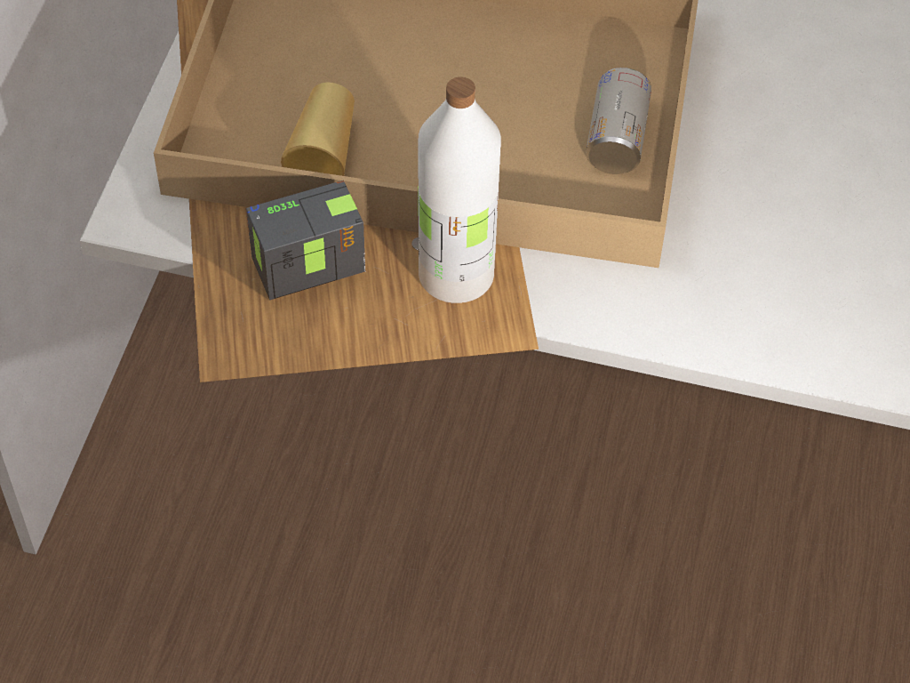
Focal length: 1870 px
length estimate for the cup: 11 cm
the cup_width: 6 cm
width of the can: 6 cm
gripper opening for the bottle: 9 cm
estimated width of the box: 14 cm
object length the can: 13 cm
